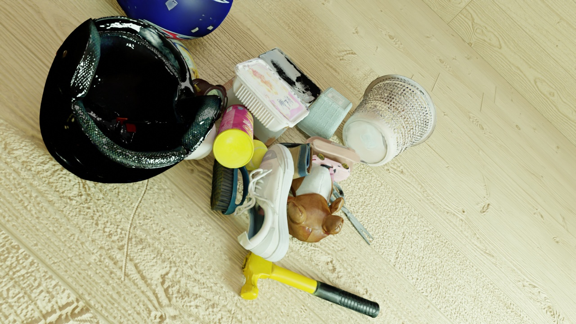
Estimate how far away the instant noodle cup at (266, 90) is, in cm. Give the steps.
Opposite edges: (237, 64), (294, 125)
Physical size across the view ≈ 18.3 cm
Size in pixels = √((294 − 237)² + (125 − 64)²) = 83 px
Focal length ≈ 410 px
Depth = focal length × physical size ÷ size in pixels = 410 × 18.3 ÷ 83 = 90.4 cm
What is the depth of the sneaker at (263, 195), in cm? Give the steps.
Opposite edges: (275, 144), (267, 260)
Physical size across the view ≈ 21.6 cm
Size in pixels = √((275 − 267)² + (260 − 144)²) = 116 px
Depth = focal length × physical size ÷ size in pixels = 410 × 21.6 ÷ 116 = 76.3 cm
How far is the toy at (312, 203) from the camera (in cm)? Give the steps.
Opposite edges: (315, 164), (315, 242)
Physical size across the view ≈ 16.4 cm
Size in pixels = 242 − 164 = 78 px
Depth = focal length × physical size ÷ size in pixels = 410 × 16.4 ÷ 78 = 86.2 cm
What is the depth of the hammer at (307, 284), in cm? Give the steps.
Opposite edges: (243, 262), (377, 316)
Physical size across the view ≈ 27.3 cm
Size in pixels = √((377 − 243)² + (316 − 262)²) = 144 px
Depth = focal length × physical size ÷ size in pixels = 410 × 27.3 ÷ 144 = 77.7 cm
